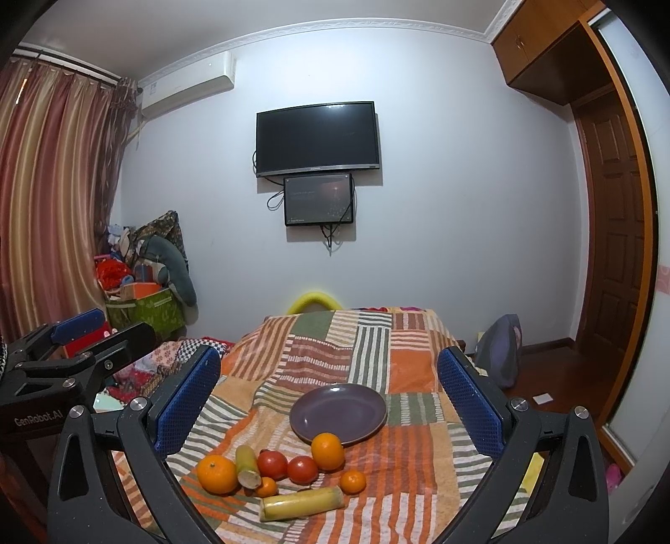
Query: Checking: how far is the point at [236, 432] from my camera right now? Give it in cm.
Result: 41 cm
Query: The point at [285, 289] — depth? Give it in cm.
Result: 159 cm
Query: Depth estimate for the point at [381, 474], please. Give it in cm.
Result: 30 cm
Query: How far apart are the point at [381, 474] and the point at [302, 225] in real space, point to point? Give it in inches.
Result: 54 in
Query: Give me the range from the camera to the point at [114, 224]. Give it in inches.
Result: 63 in
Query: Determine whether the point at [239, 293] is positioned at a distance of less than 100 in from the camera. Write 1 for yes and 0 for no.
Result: 1
